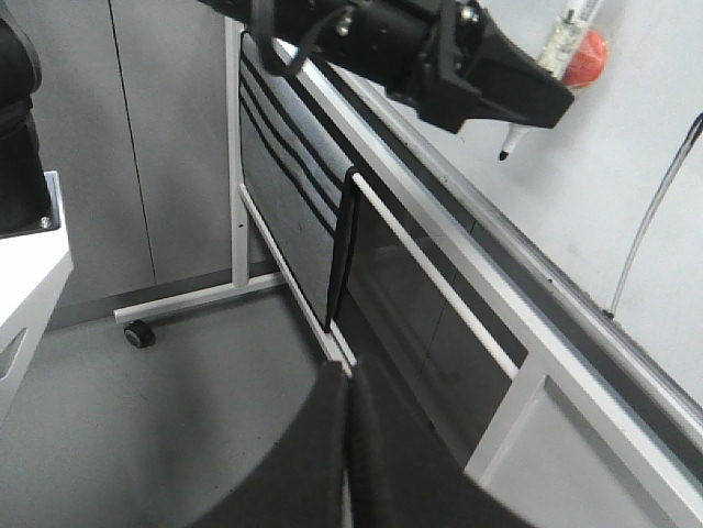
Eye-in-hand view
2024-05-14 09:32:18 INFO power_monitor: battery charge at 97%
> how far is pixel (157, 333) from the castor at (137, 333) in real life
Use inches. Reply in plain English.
Pixel (157, 333) lies at a distance from the castor at (137, 333) of about 2.0 inches.
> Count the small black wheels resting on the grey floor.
There is one small black wheel on the floor.
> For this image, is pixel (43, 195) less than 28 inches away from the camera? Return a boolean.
true
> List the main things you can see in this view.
Black gripper, metal frame, grey floor, small wheel, white surfaces, black cable
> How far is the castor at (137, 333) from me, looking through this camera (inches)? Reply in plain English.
Seen from the camera, the castor at (137, 333) lies at a depth of 47.7 inches.
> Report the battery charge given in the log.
97%
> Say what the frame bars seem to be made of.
Metal, probably aluminium
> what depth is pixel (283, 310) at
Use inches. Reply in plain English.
In this image, the depth of pixel (283, 310) is roughly 52.9 inches.
